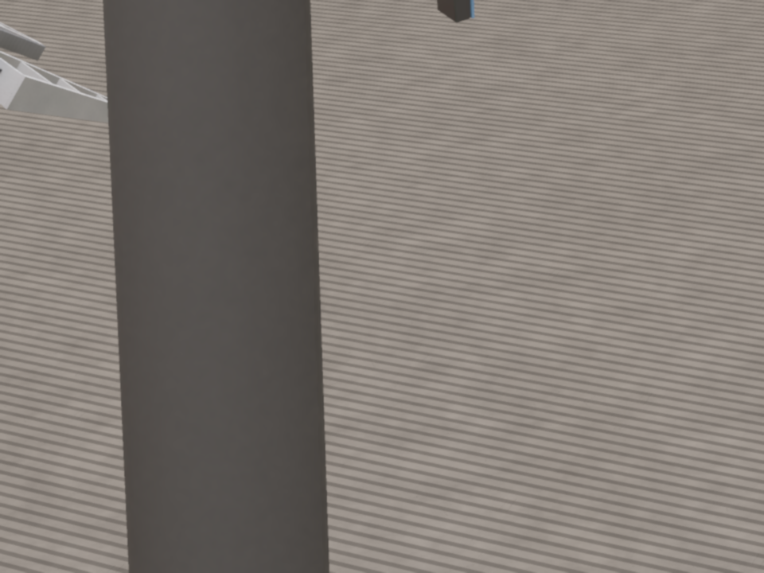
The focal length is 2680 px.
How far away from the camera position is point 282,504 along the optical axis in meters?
0.76

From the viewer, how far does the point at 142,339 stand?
75.6 centimetres

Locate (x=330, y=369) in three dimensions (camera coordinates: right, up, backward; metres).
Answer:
(-0.067, -0.108, -3.476)

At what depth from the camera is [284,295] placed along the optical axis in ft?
2.47

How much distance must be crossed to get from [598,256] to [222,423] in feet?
9.96

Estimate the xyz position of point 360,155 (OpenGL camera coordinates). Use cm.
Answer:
(-3.5, 20.9, -427.2)

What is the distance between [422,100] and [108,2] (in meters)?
3.77

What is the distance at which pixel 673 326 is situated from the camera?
11.504ft

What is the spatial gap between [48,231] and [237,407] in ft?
11.00

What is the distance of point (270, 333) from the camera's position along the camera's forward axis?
75.1 centimetres

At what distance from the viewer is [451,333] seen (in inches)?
139.93

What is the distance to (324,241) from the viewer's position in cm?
392.1

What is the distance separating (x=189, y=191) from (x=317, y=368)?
2.69 inches

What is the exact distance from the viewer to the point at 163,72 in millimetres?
737

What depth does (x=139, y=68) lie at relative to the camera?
2.431 feet

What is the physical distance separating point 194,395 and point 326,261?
3.10m

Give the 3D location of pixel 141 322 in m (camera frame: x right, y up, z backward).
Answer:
(-0.068, -0.010, -0.755)

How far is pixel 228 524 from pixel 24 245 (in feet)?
10.85
